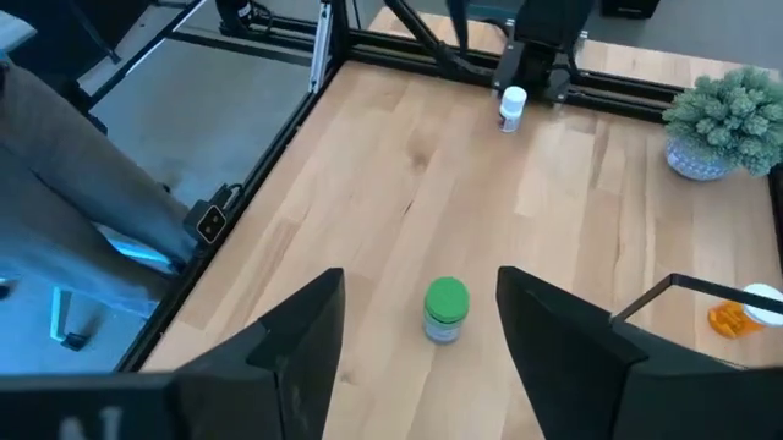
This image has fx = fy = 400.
Prompt: If a gradient fades the image to black at its bottom edge, which of the white-capped white bottle at (515, 95) or the green cap at (447, 301) would be dimmed more?
Response: the green cap

Prompt: If both were identical tools, which would look smaller to this wrist camera, the white-capped white bottle at (515, 95) or the green cap at (447, 301)?
Response: the white-capped white bottle

Prompt: If a photographer sorted just the green cap at (447, 301) and the white-capped white bottle at (515, 95) into near and far layers, would the white-capped white bottle at (515, 95) go in the foreground or the background?
Response: the background

